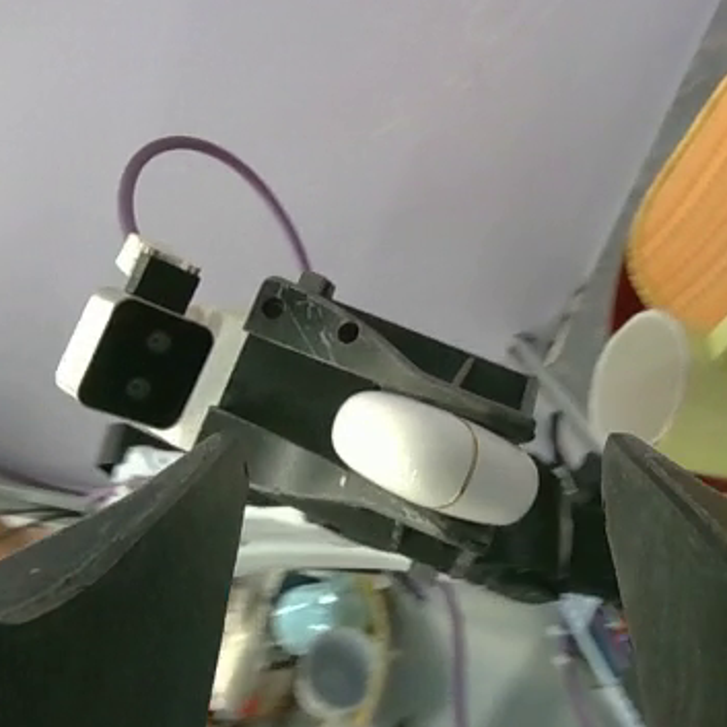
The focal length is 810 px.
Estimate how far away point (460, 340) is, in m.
0.831
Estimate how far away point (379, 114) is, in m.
0.717
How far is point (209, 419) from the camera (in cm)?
27.1
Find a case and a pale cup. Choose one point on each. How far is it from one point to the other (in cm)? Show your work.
Case: at (435, 454), depth ≈ 18.3 cm
Pale cup: at (697, 396), depth ≈ 40.5 cm
Gap across the image ≈ 13.2 cm
Depth gap = 40.5 − 18.3 = 22.2 cm
Distance = √(gap across the image² + depth gap²) = √(13.2² + 22.2²) = 25.8 cm
